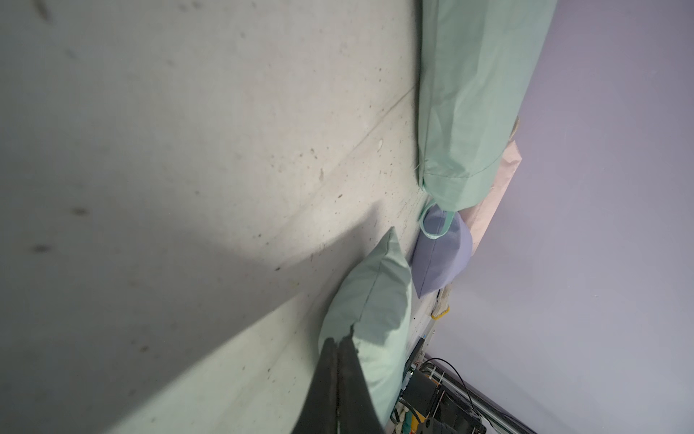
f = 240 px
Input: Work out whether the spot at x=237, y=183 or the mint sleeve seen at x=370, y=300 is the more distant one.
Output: The mint sleeve seen at x=370, y=300
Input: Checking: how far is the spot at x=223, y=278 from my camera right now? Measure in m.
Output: Roughly 0.072 metres
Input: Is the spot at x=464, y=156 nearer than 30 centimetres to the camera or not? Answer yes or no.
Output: Yes
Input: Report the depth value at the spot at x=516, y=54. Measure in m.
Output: Roughly 0.099 metres
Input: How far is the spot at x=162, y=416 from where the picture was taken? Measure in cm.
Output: Roughly 7.2 centimetres
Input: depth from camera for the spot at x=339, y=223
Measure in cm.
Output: Roughly 11.2 centimetres
